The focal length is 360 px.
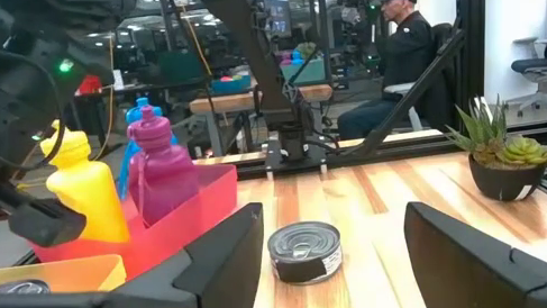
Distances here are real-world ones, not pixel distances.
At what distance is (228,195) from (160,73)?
3521 millimetres

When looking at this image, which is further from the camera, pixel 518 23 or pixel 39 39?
pixel 518 23

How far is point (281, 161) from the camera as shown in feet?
2.446

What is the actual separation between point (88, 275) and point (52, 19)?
25.4 centimetres

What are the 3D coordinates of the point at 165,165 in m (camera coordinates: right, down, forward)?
(-0.137, 0.015, 0.482)

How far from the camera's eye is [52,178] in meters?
0.451

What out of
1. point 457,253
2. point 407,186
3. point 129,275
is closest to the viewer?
point 457,253

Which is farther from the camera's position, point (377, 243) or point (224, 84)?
point (224, 84)

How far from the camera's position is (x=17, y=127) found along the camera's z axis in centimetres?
28.1

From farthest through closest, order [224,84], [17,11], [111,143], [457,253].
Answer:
[111,143] > [224,84] > [17,11] > [457,253]

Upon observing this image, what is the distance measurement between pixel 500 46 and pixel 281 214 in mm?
3587

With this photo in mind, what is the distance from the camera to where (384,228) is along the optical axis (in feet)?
1.569

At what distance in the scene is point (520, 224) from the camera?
17.00 inches

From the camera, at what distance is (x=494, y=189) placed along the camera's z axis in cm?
49.2

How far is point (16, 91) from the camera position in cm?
27.9

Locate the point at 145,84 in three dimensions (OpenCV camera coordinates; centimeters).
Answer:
(-130.1, -70.8, 385.9)

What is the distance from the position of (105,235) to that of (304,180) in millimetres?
350

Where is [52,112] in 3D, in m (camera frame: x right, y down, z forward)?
(-0.174, -0.032, 0.302)

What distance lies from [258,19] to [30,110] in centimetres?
37.3

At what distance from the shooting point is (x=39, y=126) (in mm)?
297

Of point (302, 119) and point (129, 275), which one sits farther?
point (302, 119)

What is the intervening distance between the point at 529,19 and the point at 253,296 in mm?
4131

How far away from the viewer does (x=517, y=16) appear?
3.172m
